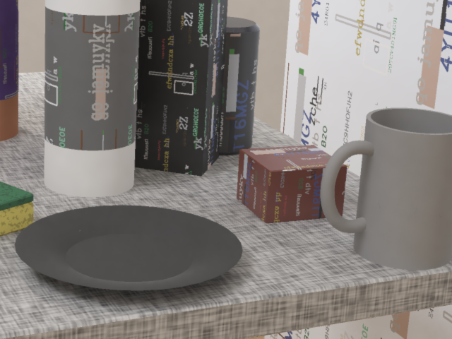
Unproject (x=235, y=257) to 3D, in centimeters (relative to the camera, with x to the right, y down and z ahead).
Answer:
(0.7, 6.1, 74.1)

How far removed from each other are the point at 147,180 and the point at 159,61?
10.4 centimetres

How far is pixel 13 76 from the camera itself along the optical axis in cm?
101.3

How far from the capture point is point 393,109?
0.808 meters

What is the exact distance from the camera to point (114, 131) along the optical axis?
873 millimetres

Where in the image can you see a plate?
[128,247]

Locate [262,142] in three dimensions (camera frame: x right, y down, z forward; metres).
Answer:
(0.036, -0.027, 1.066)

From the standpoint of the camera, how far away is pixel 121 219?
80.9cm

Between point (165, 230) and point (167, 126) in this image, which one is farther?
point (167, 126)

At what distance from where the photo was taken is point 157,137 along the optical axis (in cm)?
95.0

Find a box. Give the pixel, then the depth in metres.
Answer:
(286, 183), 0.842 metres

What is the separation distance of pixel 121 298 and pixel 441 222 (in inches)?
9.35

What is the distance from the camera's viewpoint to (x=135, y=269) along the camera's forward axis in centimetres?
73.6

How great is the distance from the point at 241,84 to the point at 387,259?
281mm

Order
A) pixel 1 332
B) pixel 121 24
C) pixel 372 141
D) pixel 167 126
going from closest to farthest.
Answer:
1. pixel 1 332
2. pixel 372 141
3. pixel 121 24
4. pixel 167 126

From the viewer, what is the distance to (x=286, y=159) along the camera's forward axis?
0.863 metres

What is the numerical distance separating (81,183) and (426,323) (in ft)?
1.652

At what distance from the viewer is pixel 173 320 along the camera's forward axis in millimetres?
690

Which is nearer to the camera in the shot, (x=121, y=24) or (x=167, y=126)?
(x=121, y=24)
